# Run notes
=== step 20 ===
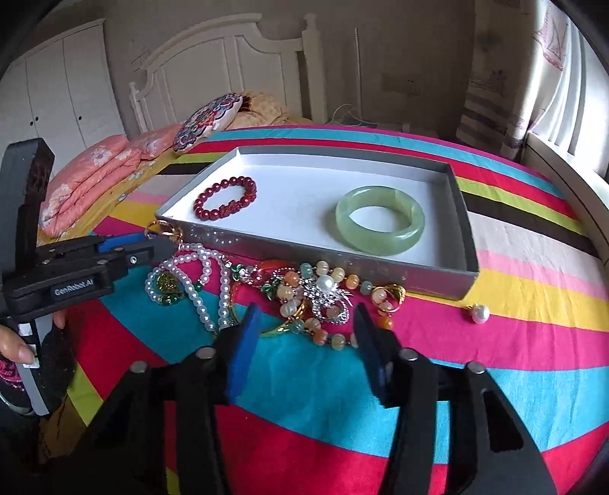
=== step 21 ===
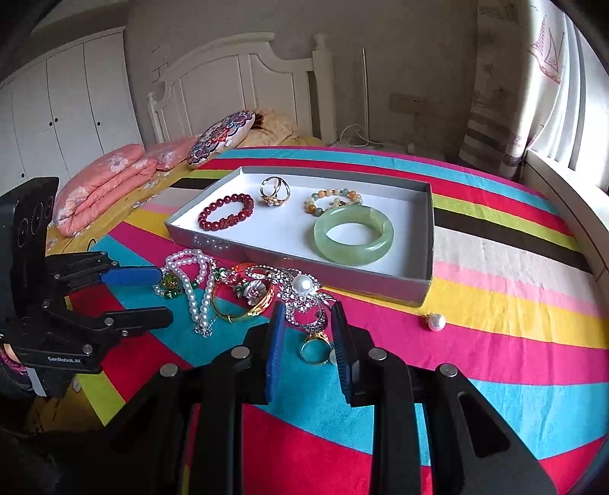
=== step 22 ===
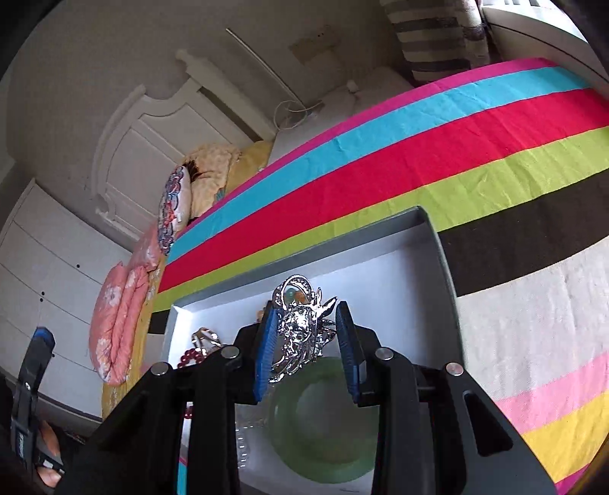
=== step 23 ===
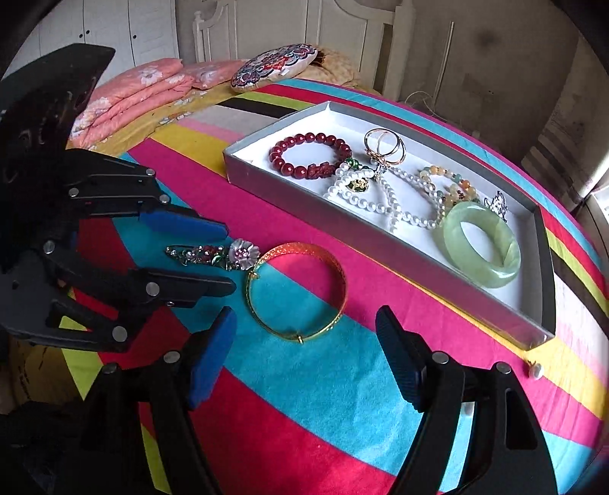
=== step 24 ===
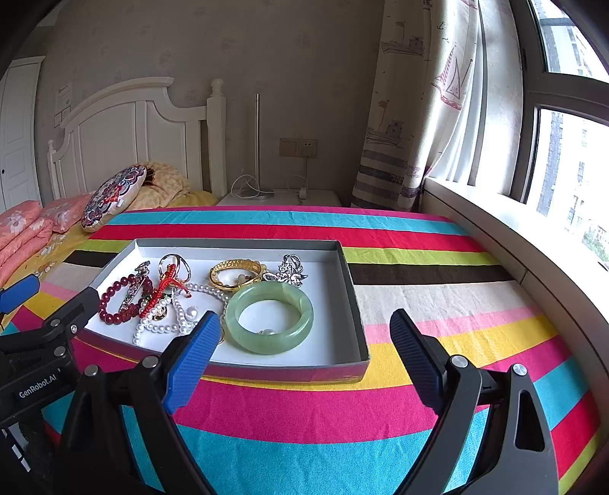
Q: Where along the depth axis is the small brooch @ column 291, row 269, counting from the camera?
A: around 26.0 cm
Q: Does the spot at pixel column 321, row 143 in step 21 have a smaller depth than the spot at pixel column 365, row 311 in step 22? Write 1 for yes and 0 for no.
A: 0
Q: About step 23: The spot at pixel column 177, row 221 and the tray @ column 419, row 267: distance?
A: around 15.0 cm
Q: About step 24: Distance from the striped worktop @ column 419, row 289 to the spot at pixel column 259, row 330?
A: around 19.1 cm
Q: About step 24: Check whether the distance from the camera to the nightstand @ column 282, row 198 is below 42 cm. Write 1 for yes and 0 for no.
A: 0
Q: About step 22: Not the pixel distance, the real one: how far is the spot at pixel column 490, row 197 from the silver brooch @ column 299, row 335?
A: around 15.0 cm
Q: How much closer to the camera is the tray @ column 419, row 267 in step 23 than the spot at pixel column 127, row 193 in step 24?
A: 55.0 cm
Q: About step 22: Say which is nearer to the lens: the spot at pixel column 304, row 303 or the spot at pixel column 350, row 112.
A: the spot at pixel column 304, row 303
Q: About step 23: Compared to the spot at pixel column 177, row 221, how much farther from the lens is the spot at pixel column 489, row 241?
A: around 3.6 cm
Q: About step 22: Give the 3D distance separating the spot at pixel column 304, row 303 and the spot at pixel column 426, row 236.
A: around 8.1 cm
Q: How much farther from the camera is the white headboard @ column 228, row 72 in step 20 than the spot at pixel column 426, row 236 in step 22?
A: 81.5 cm
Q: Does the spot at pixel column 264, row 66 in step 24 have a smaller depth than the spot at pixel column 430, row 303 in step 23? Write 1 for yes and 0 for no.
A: 0
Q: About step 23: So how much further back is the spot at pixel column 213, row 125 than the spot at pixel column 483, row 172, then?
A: around 8.2 cm
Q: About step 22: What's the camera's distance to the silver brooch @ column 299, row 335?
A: around 11.8 cm
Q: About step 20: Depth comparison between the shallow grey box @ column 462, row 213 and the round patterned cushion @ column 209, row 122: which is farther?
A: the round patterned cushion
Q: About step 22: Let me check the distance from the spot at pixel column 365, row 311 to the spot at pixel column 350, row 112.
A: around 61.9 cm
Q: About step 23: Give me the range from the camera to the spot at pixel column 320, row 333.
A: around 12.3 cm
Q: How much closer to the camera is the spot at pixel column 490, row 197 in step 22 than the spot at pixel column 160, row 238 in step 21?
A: 17.0 cm
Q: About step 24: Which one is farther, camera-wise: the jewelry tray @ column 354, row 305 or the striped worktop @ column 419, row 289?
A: the striped worktop
